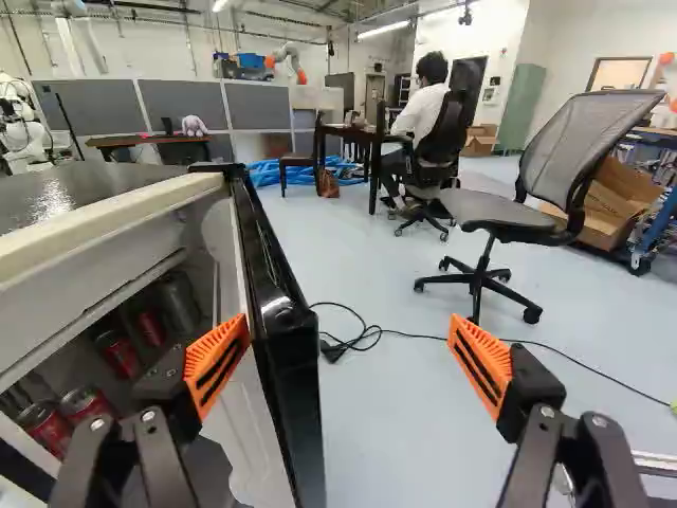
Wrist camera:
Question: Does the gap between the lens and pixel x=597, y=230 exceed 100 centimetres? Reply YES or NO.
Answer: YES.

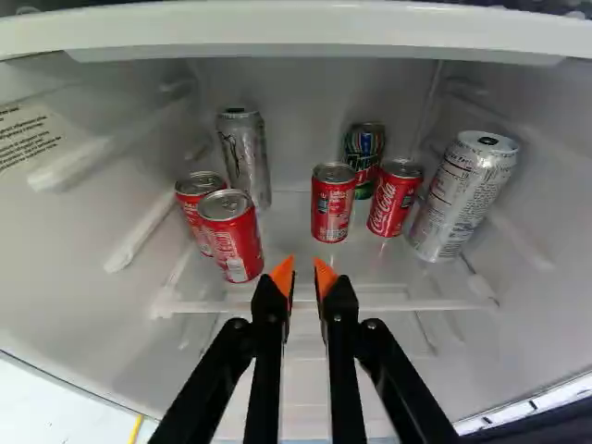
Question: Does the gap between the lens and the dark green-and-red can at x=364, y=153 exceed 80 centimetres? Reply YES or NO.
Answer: NO.

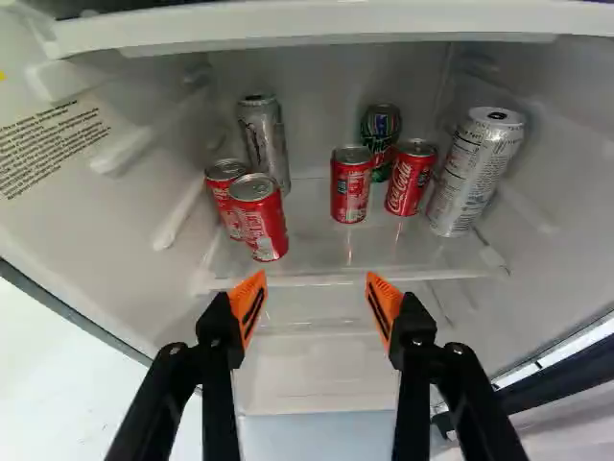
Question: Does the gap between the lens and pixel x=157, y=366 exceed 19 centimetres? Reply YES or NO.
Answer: NO.

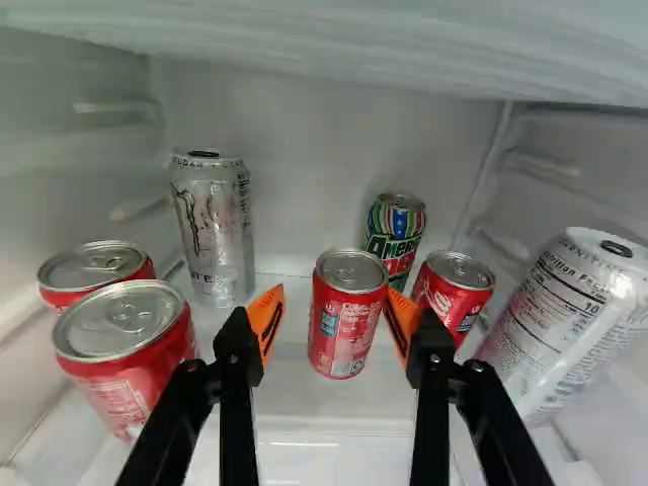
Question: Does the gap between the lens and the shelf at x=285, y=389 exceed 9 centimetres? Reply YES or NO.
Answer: YES.

